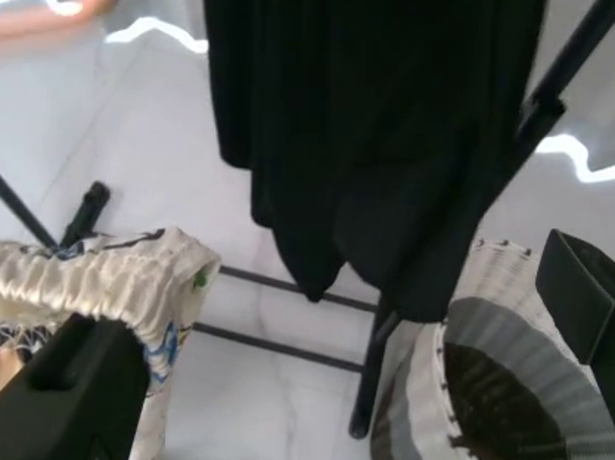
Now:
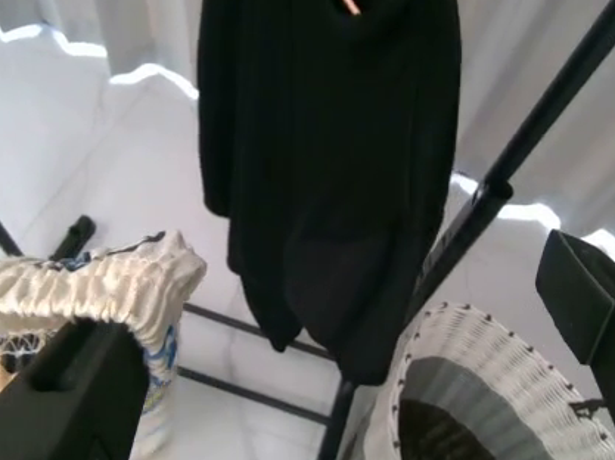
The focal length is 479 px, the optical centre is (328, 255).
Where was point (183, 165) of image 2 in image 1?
[192, 122]
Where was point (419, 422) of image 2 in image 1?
[455, 364]
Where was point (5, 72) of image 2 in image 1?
out of view
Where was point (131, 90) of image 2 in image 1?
[130, 47]
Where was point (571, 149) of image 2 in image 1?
[599, 72]
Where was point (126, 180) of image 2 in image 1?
[135, 142]
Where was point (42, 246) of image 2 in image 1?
[59, 215]
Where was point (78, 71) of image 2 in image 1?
[73, 31]
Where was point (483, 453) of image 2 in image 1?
[522, 391]
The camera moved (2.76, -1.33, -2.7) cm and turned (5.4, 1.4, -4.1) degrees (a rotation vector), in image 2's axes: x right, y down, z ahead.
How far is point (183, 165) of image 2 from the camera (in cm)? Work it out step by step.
Same point in image 1: (192, 122)
Lens distortion: small
Without the rotation = (192, 122) rotated by (-5.4, -1.4, 4.1) degrees = (191, 159)
Disparity in x = 191 - 183 = 8 px, too small to triangulate
Depth by eye ≈ 129.1 cm
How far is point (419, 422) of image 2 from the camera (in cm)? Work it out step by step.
Same point in image 1: (455, 364)
Lens distortion: small
Without the rotation = (455, 364) rotated by (-5.4, -1.4, 4.1) degrees = (436, 421)
Disparity in x = 436 - 419 = 17 px
Pixels from centre = 436 - 328 = 108 px
Depth = (focal length * move right - pixels from centre * move ahead) / disparity = (479 * 2.76 - 108 * (-2.7)) / 17 = (1322.04 - (-291.6)) / 17 = 1613.64 / 17 = 94.9 cm
